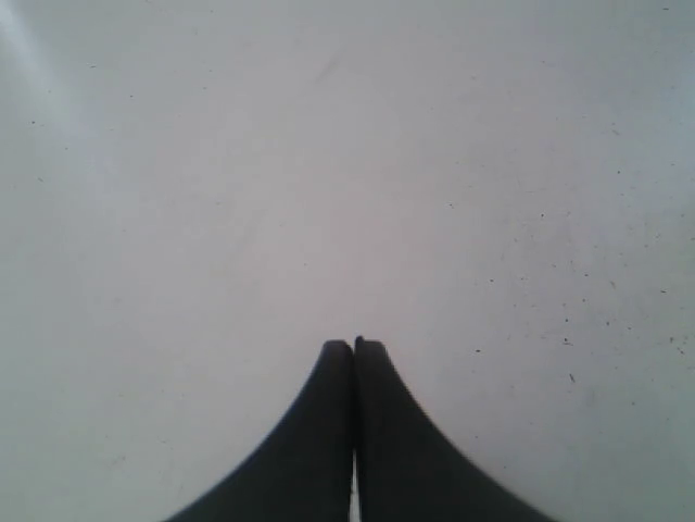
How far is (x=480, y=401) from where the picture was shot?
22.7 centimetres

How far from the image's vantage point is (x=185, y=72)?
1.384 feet

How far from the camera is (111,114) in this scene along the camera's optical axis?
15.30 inches

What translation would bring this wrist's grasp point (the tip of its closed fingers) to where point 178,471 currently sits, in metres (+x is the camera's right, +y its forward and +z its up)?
(-0.069, 0.097, -0.062)

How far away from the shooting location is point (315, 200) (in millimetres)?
315

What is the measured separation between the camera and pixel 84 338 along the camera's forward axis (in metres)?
0.261

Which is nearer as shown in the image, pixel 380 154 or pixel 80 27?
pixel 380 154

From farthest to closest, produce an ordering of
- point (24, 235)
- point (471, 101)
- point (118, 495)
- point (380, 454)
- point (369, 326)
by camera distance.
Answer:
point (471, 101)
point (24, 235)
point (369, 326)
point (118, 495)
point (380, 454)

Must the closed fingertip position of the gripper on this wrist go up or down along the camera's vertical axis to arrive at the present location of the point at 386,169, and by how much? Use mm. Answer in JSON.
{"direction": "up", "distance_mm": 74}

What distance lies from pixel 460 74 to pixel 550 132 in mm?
86

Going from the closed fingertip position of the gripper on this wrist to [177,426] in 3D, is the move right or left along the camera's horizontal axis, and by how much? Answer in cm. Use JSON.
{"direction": "left", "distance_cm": 7.3}

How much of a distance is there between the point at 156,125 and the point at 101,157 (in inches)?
1.71

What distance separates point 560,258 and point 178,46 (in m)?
0.350

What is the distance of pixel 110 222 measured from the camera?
1.028 feet

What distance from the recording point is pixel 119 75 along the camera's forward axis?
424mm

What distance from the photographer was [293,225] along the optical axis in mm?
303

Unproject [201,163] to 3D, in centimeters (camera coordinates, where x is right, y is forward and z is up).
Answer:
(-9.3, 34.5, 4.7)

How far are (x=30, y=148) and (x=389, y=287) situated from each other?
269 millimetres

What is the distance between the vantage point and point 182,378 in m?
0.243

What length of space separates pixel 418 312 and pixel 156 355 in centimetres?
12.5

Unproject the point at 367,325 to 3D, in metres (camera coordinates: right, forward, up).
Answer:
(0.010, 0.255, -0.042)

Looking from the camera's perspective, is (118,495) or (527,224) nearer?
(118,495)

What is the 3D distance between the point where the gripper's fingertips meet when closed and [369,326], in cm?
13.6

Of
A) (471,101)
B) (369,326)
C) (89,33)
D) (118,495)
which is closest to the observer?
(118,495)

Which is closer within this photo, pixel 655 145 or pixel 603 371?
pixel 603 371

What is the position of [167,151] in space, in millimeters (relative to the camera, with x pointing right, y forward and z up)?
(-118, 355, 56)

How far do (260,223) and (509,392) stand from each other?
0.522ft
